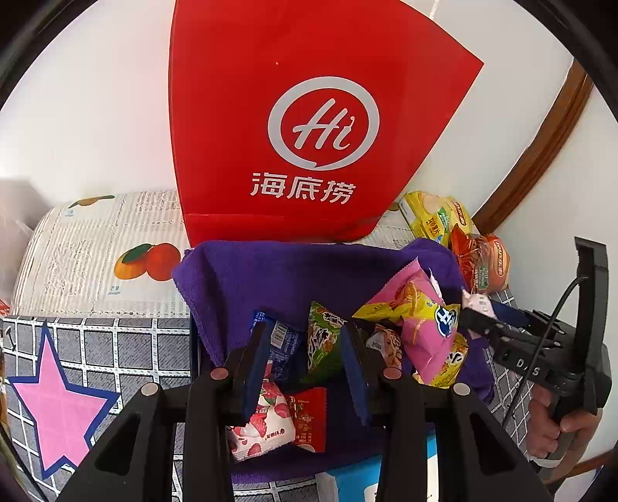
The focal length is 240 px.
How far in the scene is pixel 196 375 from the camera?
15.4cm

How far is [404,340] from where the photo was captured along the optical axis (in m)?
0.179

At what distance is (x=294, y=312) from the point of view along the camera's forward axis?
0.231m

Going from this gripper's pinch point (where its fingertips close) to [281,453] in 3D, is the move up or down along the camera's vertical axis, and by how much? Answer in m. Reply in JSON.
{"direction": "down", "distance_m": 0.111}

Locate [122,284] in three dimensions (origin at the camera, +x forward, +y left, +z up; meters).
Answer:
(0.197, 0.192, -0.017)

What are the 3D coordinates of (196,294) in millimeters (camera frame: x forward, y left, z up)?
(183, 90, -21)

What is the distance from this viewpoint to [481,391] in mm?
203

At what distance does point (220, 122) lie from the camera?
0.437ft

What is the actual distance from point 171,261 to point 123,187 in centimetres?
15.5

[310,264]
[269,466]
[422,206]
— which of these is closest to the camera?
[269,466]

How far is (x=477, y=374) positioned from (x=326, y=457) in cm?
21.9

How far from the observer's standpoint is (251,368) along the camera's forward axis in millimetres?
79

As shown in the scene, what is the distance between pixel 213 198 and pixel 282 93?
11.1 centimetres

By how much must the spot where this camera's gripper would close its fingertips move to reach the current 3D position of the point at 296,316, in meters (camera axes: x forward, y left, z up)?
(0.098, 0.007, -0.012)

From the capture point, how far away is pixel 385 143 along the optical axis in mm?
169

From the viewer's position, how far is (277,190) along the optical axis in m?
0.202

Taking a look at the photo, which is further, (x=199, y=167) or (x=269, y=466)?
(x=199, y=167)

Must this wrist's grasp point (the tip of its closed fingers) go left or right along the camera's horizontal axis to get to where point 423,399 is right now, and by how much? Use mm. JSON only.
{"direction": "right", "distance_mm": 37}

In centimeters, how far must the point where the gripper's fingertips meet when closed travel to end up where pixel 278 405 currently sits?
6.3

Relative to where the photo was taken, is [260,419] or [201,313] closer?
[260,419]

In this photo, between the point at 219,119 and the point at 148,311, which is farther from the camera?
the point at 148,311

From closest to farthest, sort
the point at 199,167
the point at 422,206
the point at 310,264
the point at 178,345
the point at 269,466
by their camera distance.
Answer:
the point at 269,466 → the point at 199,167 → the point at 178,345 → the point at 310,264 → the point at 422,206

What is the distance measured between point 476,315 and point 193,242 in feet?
0.959

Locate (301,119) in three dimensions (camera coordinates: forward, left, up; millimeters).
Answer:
(142, 2, 104)

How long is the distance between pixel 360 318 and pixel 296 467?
13.9cm

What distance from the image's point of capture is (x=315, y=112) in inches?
5.46
